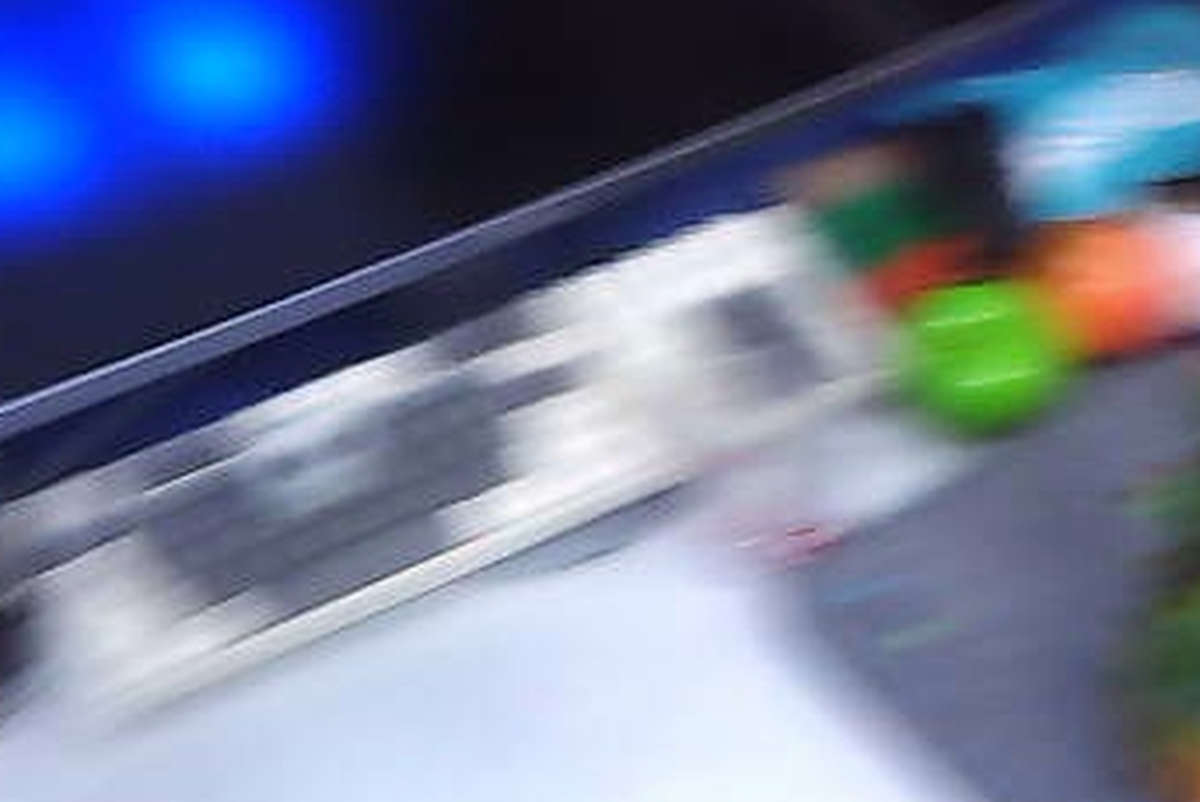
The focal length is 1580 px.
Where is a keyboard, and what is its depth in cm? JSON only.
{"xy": [418, 467], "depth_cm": 79.2}
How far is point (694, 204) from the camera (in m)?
0.904
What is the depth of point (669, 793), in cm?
69.0
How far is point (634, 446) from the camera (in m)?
0.797
